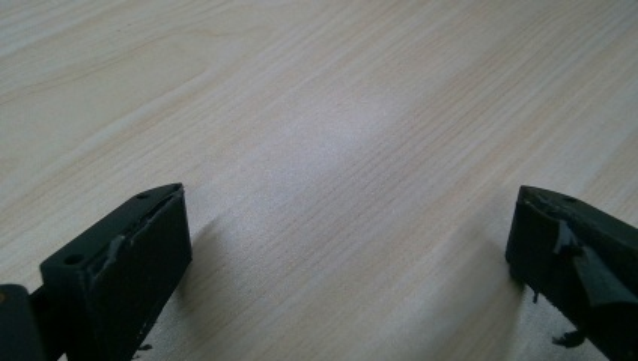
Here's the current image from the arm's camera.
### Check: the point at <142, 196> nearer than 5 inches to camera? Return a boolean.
true

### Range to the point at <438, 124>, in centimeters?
Approximately 12 centimeters.

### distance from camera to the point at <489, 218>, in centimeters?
I'd say 11 centimeters.

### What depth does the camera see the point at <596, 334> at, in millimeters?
63 millimeters.

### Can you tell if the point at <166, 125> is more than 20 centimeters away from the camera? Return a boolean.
false

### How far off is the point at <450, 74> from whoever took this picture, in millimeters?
Roughly 133 millimeters from the viewpoint.

